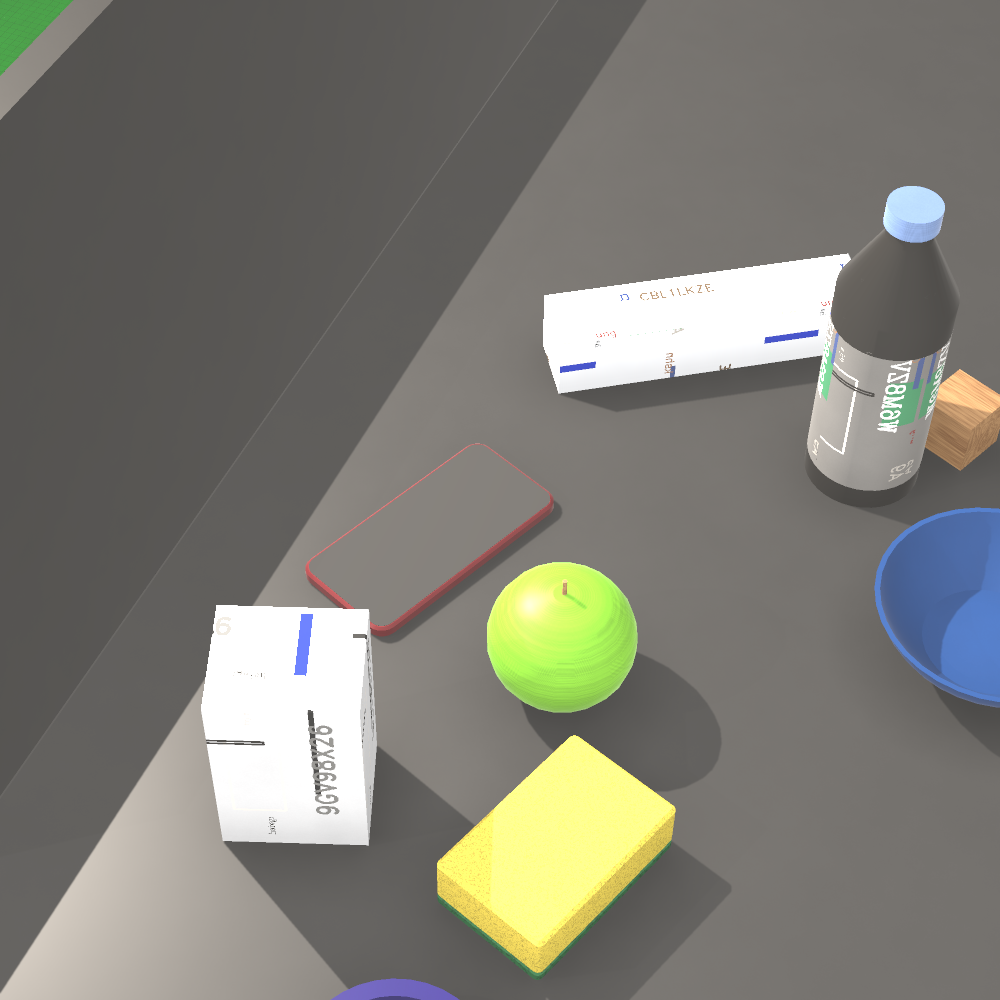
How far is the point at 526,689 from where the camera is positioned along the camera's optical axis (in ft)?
3.508

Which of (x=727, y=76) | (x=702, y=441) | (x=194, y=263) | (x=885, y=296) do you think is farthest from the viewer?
(x=727, y=76)

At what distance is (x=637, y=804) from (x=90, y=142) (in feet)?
1.586

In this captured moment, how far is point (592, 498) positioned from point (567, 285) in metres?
0.182

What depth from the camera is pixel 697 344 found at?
1255mm

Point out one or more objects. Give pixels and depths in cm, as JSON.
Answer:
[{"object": "bottle", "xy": [883, 358], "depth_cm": 111.4}]

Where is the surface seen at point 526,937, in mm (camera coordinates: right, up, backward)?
(13, -207, -978)

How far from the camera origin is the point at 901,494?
1205mm

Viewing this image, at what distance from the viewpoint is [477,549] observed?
1.169m

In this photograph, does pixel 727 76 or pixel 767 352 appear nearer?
pixel 767 352

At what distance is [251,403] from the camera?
1506mm

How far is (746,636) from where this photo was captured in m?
1.141

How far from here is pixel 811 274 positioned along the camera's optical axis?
1.273 meters

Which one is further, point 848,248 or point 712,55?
point 712,55

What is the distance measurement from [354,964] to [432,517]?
11.12 inches

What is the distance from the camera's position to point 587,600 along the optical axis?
1.064m

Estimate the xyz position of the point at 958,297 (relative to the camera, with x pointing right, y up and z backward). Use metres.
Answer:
(0.247, 0.109, -1.115)

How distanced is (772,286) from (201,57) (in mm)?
376
